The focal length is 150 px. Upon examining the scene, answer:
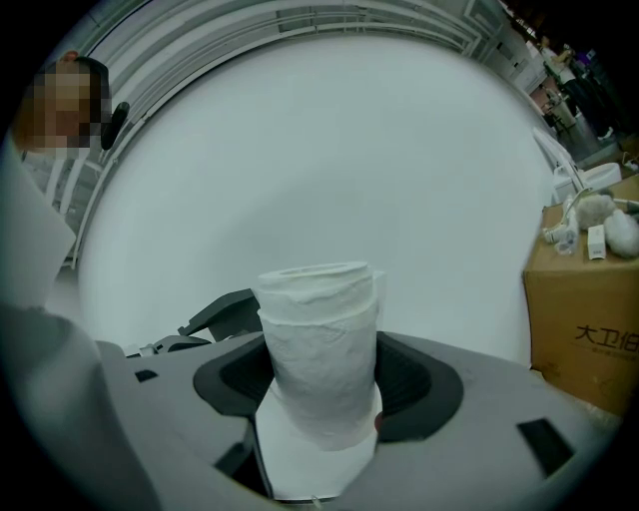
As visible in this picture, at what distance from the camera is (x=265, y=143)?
359mm

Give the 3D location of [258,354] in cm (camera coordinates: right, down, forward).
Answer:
(-4.0, 6.1, 8.0)

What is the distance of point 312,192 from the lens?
33.4cm

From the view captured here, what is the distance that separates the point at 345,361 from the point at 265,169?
0.43m

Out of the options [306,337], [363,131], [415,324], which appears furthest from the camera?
[363,131]

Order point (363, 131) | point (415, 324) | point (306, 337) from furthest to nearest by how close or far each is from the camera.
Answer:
1. point (363, 131)
2. point (415, 324)
3. point (306, 337)

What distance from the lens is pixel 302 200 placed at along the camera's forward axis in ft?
1.09

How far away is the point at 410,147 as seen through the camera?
340 millimetres

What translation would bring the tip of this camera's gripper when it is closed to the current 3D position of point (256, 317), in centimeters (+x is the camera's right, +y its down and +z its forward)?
(-13.8, 8.3, 19.7)

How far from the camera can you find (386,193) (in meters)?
0.33

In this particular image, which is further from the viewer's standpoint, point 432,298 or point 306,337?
point 432,298

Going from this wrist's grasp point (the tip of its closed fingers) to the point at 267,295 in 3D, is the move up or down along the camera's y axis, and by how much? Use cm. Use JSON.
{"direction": "up", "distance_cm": 3.1}

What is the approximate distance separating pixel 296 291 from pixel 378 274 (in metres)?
0.27

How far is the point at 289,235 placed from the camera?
0.33 metres

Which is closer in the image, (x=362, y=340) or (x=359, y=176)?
(x=362, y=340)

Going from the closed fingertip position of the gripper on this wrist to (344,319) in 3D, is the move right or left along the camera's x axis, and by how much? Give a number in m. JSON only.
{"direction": "right", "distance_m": 0.019}

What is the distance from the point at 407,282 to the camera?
307 millimetres

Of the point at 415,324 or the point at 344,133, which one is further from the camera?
the point at 344,133

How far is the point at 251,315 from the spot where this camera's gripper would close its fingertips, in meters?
0.26

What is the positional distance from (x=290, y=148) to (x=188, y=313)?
1.767 ft

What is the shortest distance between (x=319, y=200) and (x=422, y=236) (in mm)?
256

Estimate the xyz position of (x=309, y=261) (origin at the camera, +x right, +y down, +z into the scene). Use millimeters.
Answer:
(-27, 12, 319)

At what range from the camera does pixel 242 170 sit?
0.35 meters

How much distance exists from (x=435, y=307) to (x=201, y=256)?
0.60 meters

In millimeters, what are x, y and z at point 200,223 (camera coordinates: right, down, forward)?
(-335, -92, 343)

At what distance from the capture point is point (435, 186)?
32.6cm

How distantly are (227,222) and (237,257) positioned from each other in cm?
9.9
